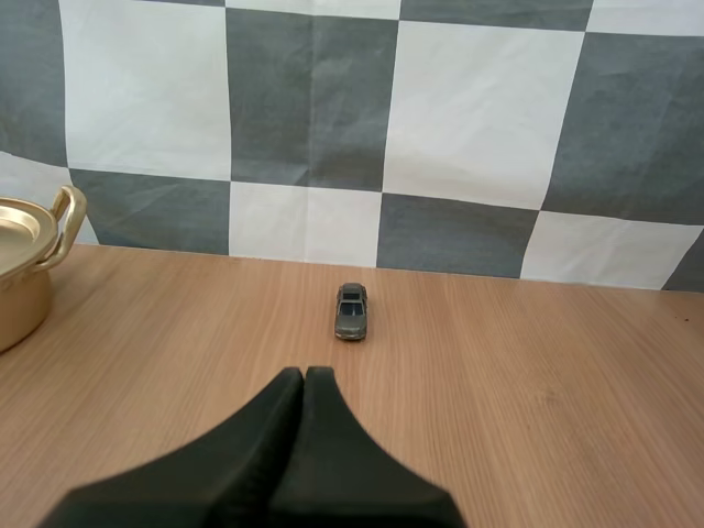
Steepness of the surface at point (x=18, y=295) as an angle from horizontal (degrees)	81°
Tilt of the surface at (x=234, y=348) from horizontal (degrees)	0°
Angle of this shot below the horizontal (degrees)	30°
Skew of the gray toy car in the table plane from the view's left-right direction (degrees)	90°
